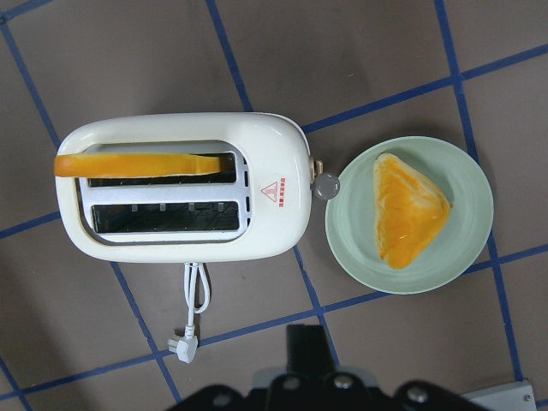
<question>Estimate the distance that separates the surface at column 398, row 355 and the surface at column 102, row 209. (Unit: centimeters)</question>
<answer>About 44 cm</answer>
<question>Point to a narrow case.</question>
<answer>I can't find the narrow case in this picture.</answer>
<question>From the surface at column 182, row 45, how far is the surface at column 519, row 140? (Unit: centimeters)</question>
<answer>About 41 cm</answer>
